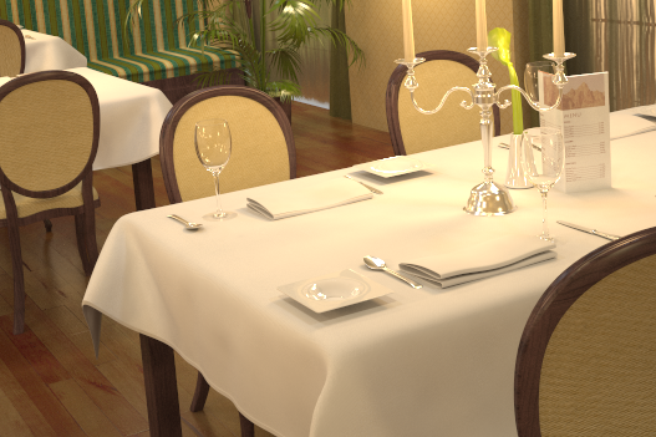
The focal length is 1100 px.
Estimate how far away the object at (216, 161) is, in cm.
259.9
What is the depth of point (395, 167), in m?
2.85
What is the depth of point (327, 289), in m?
2.00
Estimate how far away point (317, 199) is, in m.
2.64
